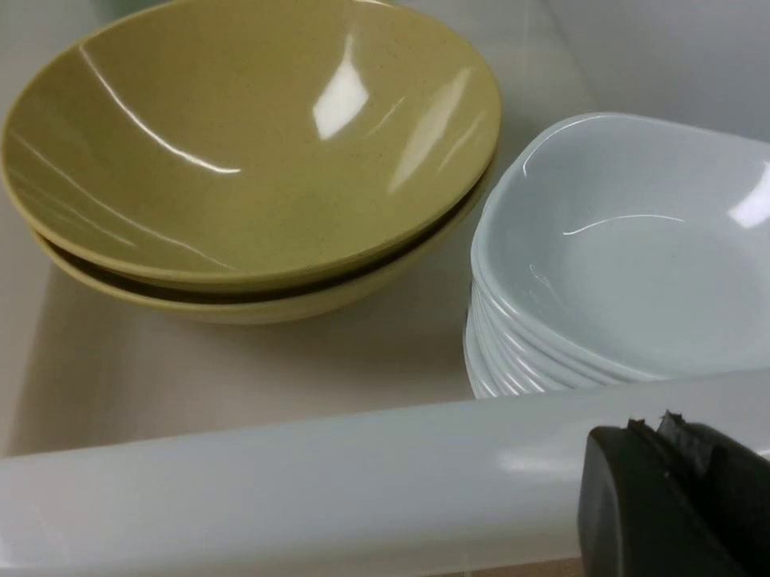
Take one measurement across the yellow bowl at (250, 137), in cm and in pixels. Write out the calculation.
Physical span ~ 21.5 cm
Edge pixels: (0, 146), (495, 146)
Apparent span = 495 - 0 = 495 px
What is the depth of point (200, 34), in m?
0.406
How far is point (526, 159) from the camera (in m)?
0.276
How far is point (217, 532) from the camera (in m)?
0.151
